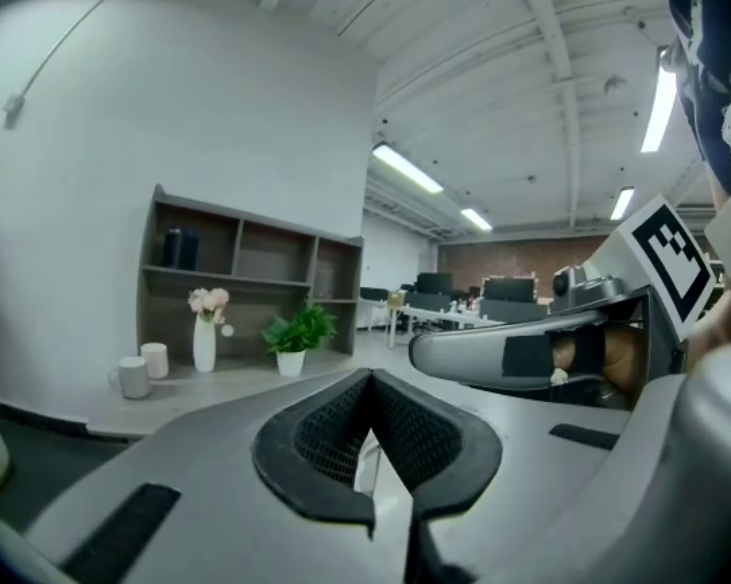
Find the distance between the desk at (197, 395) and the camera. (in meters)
0.45m.
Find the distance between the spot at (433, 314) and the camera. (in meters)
2.74m.
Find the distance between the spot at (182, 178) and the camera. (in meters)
0.54m.
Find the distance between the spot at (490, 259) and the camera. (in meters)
4.33m.
